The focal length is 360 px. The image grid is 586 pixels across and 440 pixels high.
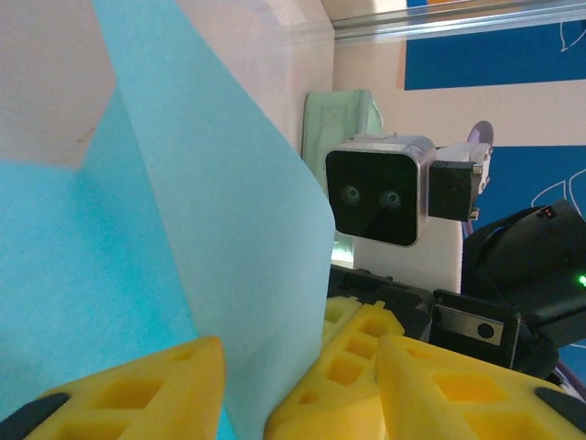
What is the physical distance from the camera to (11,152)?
155 mm

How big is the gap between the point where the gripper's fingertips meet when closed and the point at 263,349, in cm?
1.3

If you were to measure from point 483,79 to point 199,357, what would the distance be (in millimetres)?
734

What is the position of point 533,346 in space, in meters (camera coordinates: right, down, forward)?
(0.139, 0.074, 0.206)

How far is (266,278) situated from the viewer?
0.10 m

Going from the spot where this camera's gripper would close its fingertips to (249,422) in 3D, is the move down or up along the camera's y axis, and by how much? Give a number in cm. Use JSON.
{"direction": "down", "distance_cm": 2.1}

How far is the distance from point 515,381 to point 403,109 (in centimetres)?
69.3

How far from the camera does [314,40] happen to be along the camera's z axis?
22.07 inches

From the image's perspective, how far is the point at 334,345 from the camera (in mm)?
122

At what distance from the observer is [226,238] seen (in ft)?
0.32

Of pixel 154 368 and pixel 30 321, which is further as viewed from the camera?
pixel 30 321

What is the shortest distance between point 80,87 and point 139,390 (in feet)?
0.56

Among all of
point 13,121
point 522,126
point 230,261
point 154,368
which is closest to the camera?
point 154,368

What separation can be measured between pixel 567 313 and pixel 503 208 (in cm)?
50.6

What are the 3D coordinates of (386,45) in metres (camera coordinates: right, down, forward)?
(0.183, -0.341, 0.702)

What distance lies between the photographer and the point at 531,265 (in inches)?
7.48

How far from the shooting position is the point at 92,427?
5.8 centimetres

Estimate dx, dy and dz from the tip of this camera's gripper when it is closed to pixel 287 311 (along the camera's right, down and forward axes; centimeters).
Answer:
(-0.3, -0.8, 1.1)

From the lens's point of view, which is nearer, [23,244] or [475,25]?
[23,244]

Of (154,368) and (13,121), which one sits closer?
(154,368)

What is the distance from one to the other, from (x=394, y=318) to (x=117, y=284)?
163 mm

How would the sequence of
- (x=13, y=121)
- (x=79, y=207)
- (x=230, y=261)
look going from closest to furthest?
(x=230, y=261), (x=13, y=121), (x=79, y=207)

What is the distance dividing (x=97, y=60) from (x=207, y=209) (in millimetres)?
153

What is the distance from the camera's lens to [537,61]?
61.9cm

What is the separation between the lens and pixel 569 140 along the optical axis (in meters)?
0.60

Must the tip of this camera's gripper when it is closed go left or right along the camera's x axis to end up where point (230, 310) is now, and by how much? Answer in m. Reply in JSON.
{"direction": "left", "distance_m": 0.019}

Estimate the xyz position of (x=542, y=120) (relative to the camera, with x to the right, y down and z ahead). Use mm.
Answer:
(432, -172, 618)
